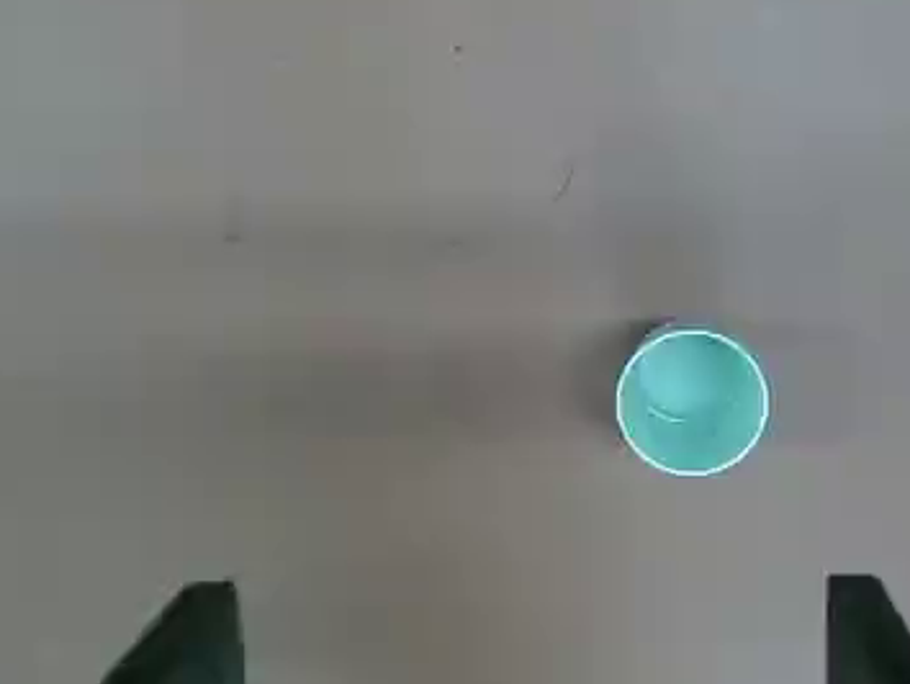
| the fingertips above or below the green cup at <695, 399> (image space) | below |
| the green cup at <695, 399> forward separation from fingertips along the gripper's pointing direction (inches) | 16.1 |
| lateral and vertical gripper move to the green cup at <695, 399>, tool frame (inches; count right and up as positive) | (+2.5, -3.4) |
